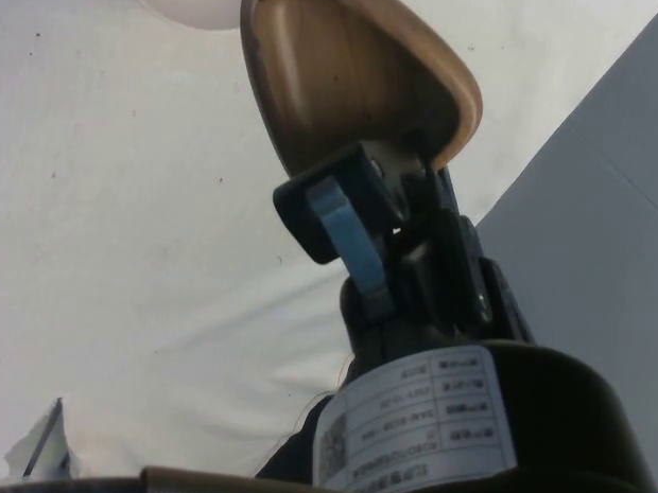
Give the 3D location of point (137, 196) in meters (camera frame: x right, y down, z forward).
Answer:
(-0.147, -0.038, 0.498)

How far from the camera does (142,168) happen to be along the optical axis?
47.8 cm

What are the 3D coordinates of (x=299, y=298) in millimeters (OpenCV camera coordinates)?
(-33, 59, 730)

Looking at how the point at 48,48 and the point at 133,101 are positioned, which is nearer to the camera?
the point at 48,48

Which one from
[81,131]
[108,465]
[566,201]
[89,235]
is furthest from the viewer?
[566,201]

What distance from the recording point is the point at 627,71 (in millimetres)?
1288

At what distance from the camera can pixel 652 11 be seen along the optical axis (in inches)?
24.53

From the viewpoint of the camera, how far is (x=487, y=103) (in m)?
0.614

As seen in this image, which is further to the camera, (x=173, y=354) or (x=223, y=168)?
(x=173, y=354)

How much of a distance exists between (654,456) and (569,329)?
288mm

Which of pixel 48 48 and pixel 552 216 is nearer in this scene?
pixel 48 48

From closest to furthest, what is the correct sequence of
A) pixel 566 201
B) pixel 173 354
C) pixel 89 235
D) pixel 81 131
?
pixel 81 131, pixel 89 235, pixel 173 354, pixel 566 201

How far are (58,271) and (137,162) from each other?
12.1 cm

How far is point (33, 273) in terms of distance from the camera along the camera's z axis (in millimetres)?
508

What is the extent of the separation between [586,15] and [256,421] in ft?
2.221

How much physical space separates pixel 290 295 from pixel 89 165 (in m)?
0.307

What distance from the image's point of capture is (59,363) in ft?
2.010

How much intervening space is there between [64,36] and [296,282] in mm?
379

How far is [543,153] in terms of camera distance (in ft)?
4.746

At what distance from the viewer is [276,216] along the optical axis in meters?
0.596

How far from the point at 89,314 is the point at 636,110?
111.5 cm

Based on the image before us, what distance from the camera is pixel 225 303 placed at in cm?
66.7

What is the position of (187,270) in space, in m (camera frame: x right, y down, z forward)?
(-0.131, 0.023, 0.596)
